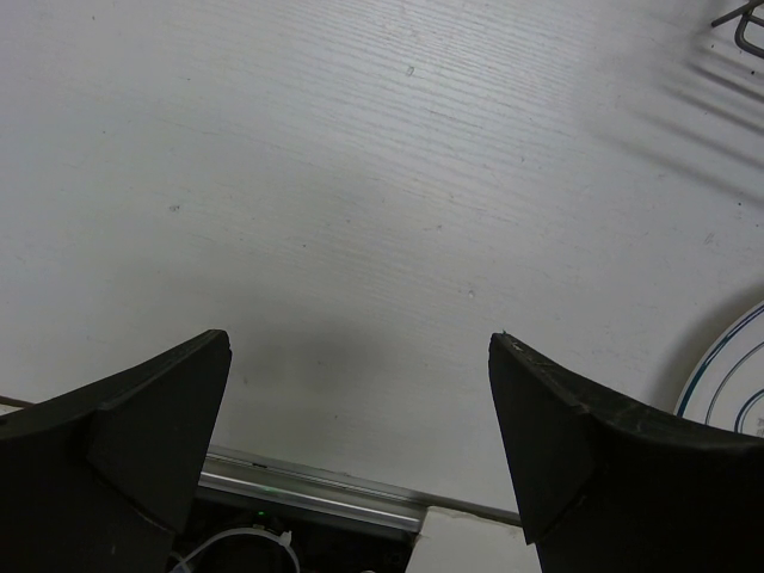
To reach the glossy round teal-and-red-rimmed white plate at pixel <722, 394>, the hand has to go right.
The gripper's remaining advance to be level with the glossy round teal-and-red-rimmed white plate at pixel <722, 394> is 0.054 m.
